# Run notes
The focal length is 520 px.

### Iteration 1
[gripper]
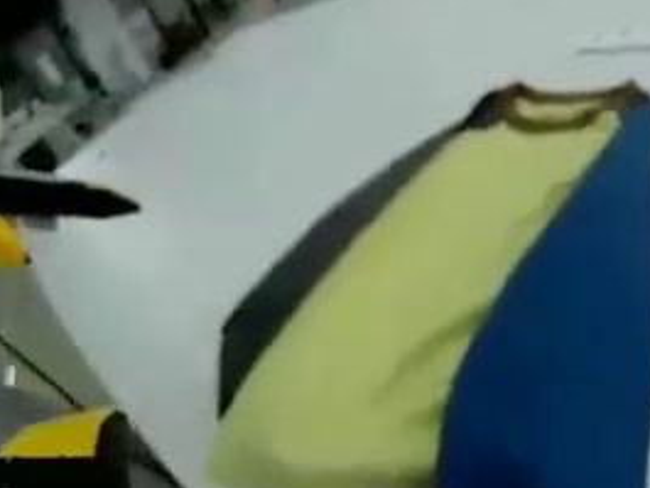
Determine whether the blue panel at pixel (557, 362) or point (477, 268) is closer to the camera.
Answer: Looks like the blue panel at pixel (557, 362).
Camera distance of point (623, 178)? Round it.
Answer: Maybe 12 inches.

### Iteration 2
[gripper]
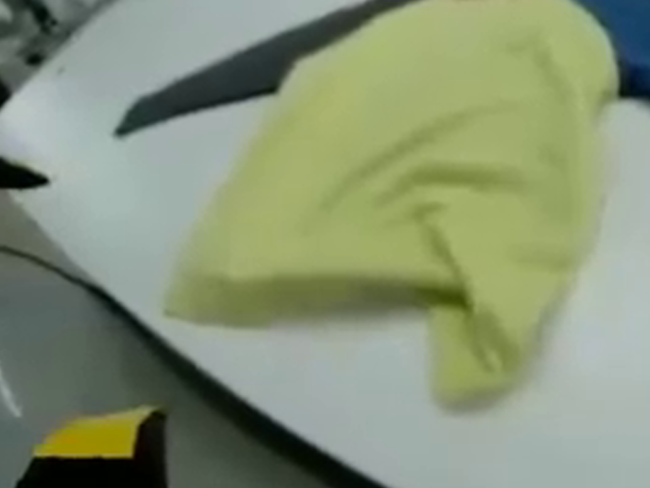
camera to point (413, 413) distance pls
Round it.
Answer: 9 inches, roughly.
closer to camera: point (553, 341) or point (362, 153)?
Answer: Point (553, 341) is closer to the camera.
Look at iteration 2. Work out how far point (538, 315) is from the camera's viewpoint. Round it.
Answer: I'd estimate 9 inches.
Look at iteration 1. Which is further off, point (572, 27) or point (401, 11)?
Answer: Point (401, 11) is further.
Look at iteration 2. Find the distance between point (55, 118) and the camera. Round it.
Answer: Estimated at 38 inches.
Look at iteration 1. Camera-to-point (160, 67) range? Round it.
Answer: It's roughly 245 inches from the lens.
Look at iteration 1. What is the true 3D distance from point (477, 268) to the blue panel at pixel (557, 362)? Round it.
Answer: Approximately 4 inches.
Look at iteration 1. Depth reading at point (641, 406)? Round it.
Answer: I'd estimate 8 inches.
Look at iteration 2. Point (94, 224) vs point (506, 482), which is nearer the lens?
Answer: Point (506, 482), by the look of it.
